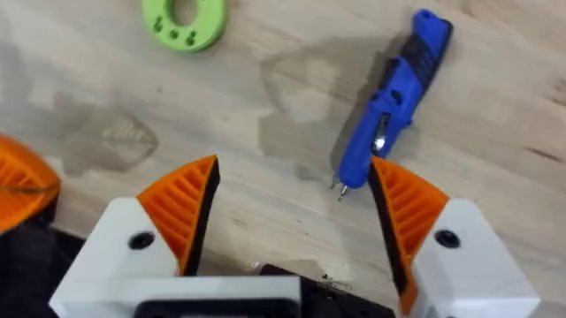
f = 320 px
Camera-to-point 372,110 range?
a: 190 millimeters
b: 346 millimeters

b

Can you see whether point 205,256 or the blue screwdriver near 393,98 is farther from the camera?
a: point 205,256
b: the blue screwdriver near 393,98

a

Point 140,164 is how far from the camera?
a: 234 millimeters
b: 421 millimeters

b

So how far away from us is point 447,167 in this picture?
a: 393 millimeters
b: 233 millimeters

a

What's the camera depth reading for point 84,20?
a: 1033 millimeters
b: 374 millimeters
c: 621 millimeters

b

